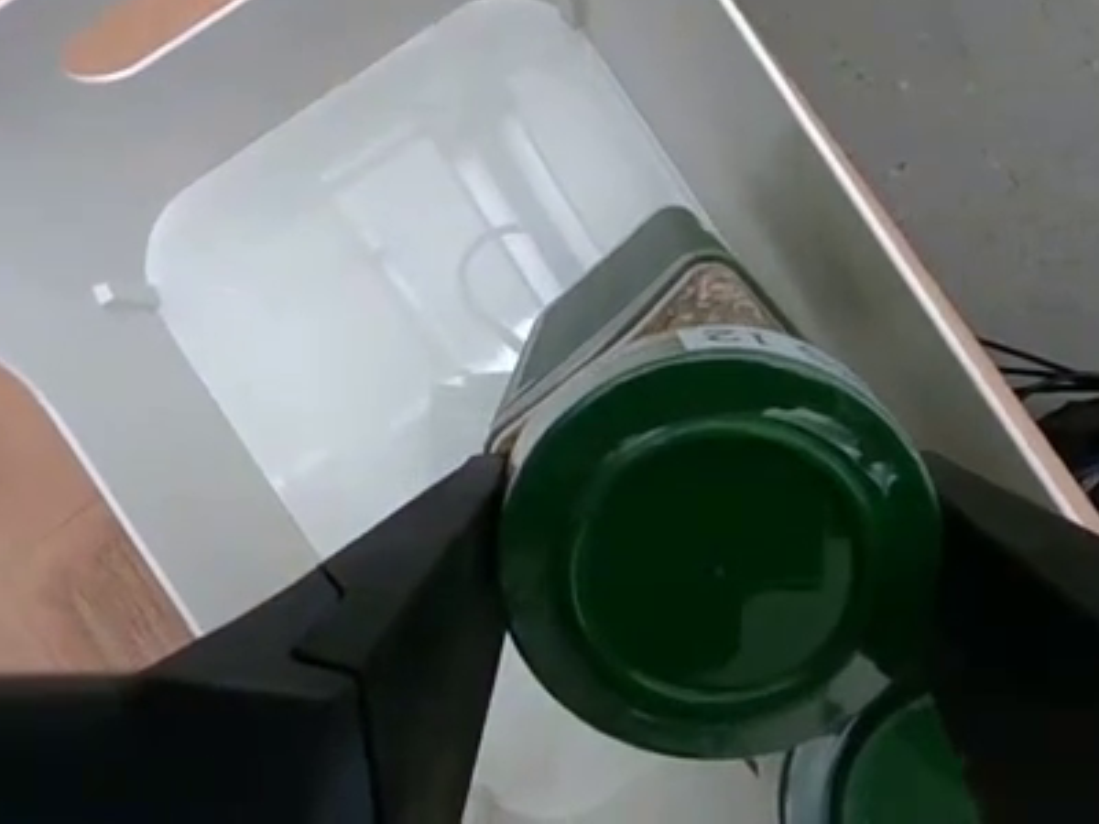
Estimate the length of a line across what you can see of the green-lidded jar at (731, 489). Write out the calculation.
True size: about 4.3 cm
Edge pixels: (527, 668), (858, 379)
Size in pixels = sqrt((858 - 527)^2 + (668 - 379)^2) = 439 px
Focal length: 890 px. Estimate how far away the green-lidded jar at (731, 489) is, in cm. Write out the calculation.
Distance = focal length * true size / size in pixels = 890 * 4.3 / 439 = 8.7 cm
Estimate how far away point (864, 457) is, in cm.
8.4
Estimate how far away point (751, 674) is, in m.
0.087
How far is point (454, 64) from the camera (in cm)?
21.5
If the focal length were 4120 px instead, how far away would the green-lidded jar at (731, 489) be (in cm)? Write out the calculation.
Distance = focal length * true size / size in pixels = 4120 * 4.3 / 439 = 40.4 cm
